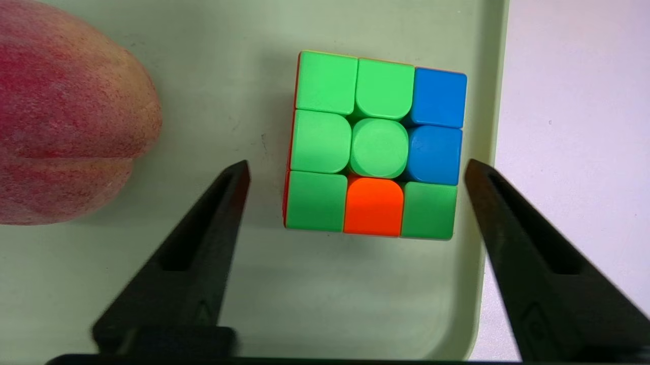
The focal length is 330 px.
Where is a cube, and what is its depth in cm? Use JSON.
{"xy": [376, 144], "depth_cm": 10.3}
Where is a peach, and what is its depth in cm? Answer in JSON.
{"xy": [66, 116], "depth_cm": 8.6}
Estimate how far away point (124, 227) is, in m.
0.146
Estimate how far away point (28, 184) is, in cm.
8.7
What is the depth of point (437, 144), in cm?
10.5
